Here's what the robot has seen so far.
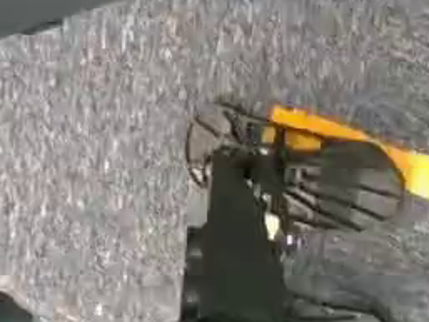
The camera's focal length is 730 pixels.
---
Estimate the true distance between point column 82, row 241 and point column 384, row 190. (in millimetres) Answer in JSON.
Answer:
{"value_mm": 312}
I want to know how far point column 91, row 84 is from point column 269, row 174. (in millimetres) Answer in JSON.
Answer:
{"value_mm": 195}
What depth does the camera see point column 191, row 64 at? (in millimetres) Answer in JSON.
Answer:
{"value_mm": 585}
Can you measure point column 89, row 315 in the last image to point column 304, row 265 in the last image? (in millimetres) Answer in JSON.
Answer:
{"value_mm": 249}
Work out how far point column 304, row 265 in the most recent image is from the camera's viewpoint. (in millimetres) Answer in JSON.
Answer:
{"value_mm": 577}
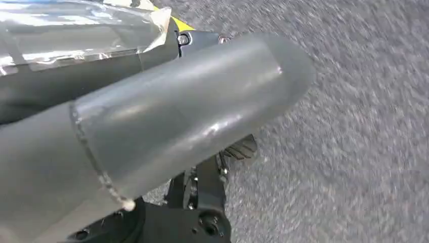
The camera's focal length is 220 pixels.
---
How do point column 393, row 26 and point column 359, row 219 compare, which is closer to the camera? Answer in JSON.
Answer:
{"value": "point column 393, row 26"}
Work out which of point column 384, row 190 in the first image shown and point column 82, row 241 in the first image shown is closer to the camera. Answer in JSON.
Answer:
{"value": "point column 384, row 190 in the first image shown"}
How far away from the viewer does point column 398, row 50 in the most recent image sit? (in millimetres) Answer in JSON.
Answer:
{"value_mm": 343}
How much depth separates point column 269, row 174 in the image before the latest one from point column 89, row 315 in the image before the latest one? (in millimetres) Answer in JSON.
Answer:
{"value_mm": 192}
